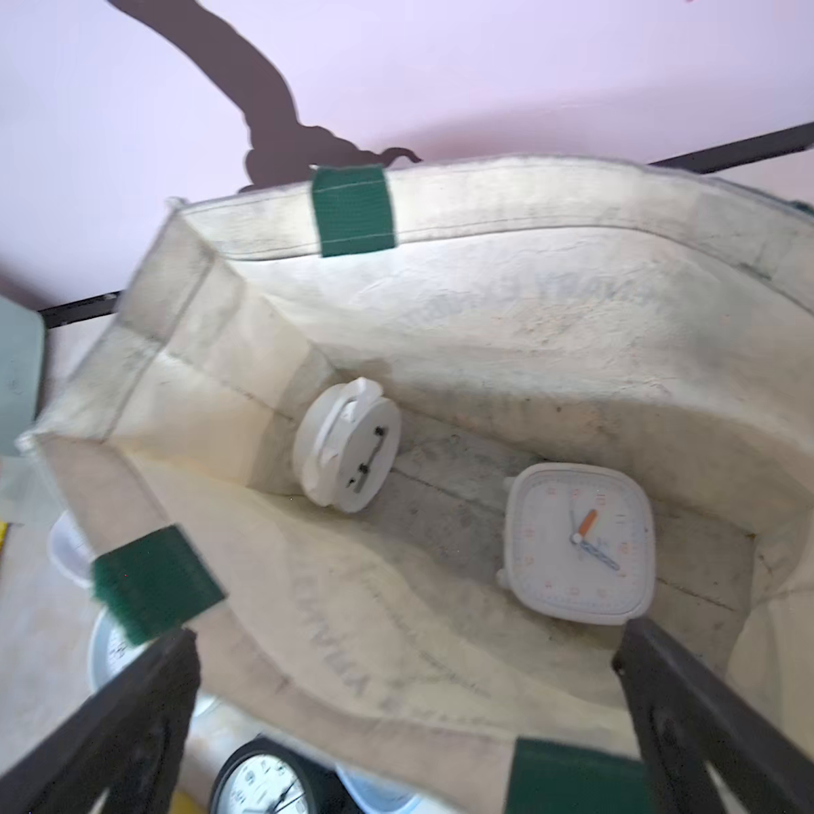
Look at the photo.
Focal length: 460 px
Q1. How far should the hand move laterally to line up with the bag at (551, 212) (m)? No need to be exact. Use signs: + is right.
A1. 0.06

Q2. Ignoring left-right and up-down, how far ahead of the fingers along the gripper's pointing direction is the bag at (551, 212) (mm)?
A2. 148

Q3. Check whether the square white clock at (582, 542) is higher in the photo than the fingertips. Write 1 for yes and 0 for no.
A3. 1

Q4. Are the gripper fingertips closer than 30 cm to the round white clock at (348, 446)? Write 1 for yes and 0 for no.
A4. 1

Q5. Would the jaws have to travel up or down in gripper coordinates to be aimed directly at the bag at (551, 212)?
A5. up

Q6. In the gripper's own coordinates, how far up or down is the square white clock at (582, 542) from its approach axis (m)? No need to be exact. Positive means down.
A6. 0.13

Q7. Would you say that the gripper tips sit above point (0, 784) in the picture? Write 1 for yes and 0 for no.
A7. 1

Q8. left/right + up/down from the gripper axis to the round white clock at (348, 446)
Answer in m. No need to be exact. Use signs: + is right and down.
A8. [-0.05, 0.09]

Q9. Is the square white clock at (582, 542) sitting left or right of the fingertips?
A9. right

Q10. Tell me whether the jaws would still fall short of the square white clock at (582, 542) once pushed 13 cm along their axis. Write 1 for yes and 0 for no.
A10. 1

